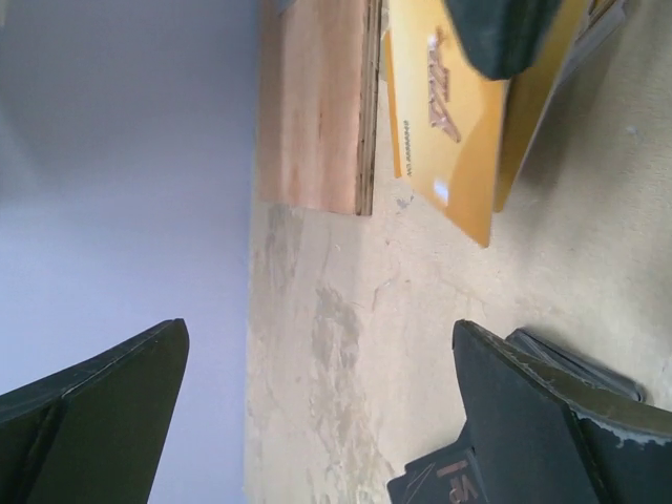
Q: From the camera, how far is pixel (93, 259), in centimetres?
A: 50.2 cm
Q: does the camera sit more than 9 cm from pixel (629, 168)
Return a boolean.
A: true
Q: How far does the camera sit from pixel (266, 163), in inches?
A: 17.9 in
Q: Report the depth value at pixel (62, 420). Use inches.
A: 3.2 in
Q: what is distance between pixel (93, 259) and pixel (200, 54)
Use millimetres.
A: 255 mm
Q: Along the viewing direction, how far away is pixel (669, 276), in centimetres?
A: 14.0 cm
